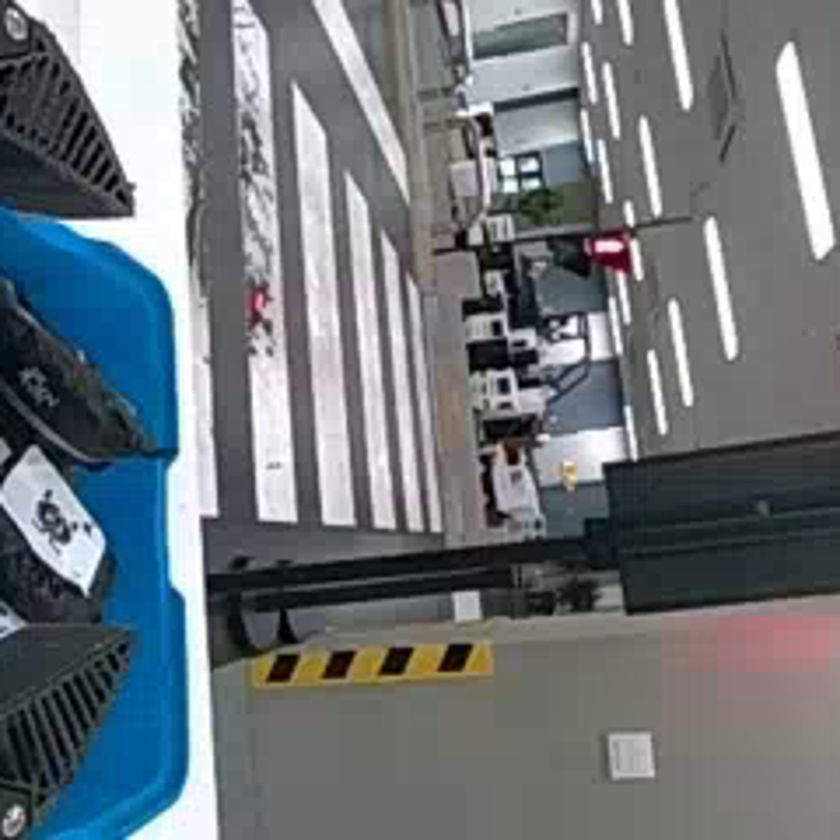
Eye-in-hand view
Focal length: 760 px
- If a marble started at the grey-banded black packet at pixel column 43, row 376 and rolled straight toward the left edge of the photo, would it cross the photo's centre line? Return JSON.
- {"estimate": "no"}
- If the camera panned right, would the grey-banded black packet at pixel column 43, row 376's distance from the centre of the view grow? Return JSON.
- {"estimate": "yes"}
